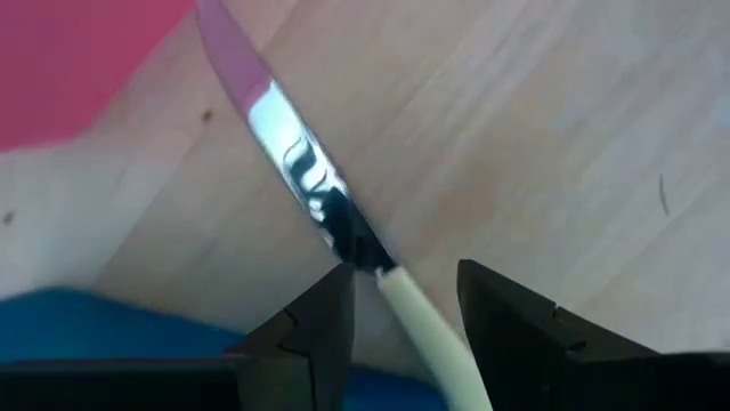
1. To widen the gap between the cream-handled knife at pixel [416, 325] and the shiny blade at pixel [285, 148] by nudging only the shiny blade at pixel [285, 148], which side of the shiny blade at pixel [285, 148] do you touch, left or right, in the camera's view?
right
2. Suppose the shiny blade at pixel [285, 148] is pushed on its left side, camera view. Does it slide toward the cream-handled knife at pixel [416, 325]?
yes
